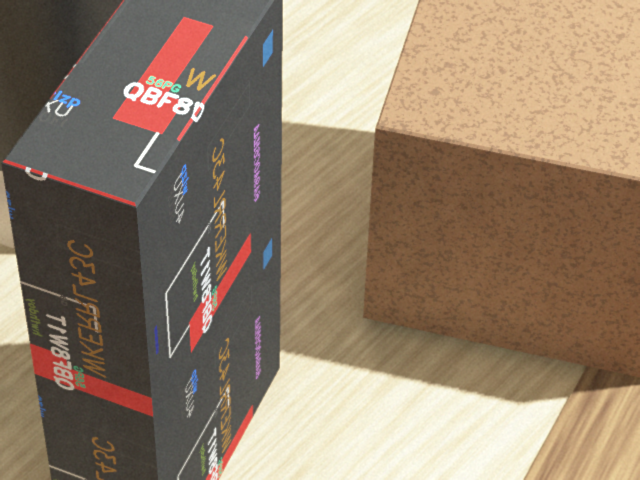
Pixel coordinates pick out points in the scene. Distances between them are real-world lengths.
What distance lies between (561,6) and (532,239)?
8.0 cm

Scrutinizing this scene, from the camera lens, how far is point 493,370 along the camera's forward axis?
618 millimetres

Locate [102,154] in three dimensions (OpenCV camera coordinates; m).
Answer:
(-0.053, -0.021, 0.445)

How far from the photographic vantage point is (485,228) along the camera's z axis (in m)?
0.579

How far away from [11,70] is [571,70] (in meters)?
0.178

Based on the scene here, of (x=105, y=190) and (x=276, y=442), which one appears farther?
(x=276, y=442)

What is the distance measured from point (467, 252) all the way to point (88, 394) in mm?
146

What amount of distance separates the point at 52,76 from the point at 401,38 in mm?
189

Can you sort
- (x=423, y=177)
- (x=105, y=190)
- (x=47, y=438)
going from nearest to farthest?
(x=105, y=190)
(x=47, y=438)
(x=423, y=177)

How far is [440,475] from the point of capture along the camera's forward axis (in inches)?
23.19

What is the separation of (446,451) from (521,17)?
0.144 metres

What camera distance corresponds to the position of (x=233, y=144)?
1.609ft

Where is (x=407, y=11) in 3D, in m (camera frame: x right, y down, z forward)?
(0.036, -0.093, 0.738)

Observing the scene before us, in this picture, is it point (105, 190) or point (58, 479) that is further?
point (58, 479)

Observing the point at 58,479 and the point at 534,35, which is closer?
the point at 58,479

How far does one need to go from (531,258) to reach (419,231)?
0.121 feet

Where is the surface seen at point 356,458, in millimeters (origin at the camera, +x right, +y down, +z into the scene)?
(12, 71, 593)

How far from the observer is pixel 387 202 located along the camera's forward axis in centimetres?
58.1

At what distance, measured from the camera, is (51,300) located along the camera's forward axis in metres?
0.477

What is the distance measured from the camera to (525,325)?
0.608m

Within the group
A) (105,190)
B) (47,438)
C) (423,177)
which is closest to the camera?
(105,190)

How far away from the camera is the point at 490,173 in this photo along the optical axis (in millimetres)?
560

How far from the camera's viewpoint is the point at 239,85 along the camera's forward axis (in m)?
0.480
